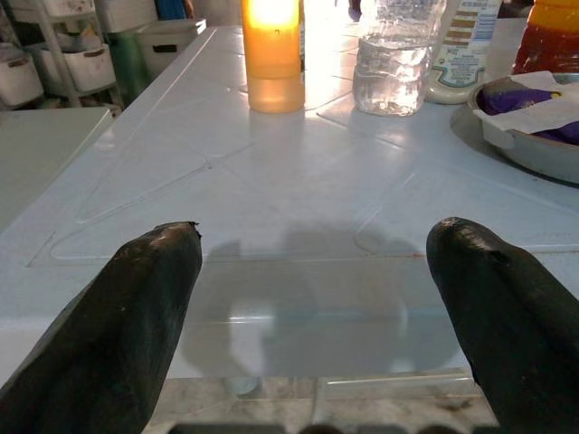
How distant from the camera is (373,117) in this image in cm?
32.0

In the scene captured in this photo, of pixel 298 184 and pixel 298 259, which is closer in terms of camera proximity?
pixel 298 259

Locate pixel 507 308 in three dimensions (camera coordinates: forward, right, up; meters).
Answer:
(0.068, 0.040, -0.018)

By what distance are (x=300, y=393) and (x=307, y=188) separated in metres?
0.763

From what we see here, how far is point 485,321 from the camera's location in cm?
7.5

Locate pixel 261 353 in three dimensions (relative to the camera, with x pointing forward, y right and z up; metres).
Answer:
(0.148, -0.013, -0.056)

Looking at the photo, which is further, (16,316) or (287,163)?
(287,163)

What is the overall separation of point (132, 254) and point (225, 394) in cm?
88.2

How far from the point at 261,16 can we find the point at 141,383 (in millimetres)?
293

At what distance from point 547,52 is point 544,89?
0.278ft

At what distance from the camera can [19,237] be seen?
0.595 feet

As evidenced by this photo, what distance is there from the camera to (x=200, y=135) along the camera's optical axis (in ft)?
0.955

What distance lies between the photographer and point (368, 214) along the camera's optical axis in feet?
0.644

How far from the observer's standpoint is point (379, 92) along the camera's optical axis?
30.7 cm

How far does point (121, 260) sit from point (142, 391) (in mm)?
25

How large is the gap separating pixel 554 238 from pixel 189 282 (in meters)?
0.177

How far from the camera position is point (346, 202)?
8.14 inches

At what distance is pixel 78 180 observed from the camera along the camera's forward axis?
0.230 m

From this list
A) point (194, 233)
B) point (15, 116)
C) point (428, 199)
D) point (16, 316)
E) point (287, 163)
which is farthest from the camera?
point (15, 116)

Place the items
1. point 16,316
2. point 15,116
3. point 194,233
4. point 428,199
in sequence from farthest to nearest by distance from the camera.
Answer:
point 15,116 → point 428,199 → point 16,316 → point 194,233

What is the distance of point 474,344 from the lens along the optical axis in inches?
3.12

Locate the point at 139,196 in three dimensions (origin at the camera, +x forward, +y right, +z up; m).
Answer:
(0.213, -0.090, 0.011)

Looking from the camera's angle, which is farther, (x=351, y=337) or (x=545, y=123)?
(x=545, y=123)
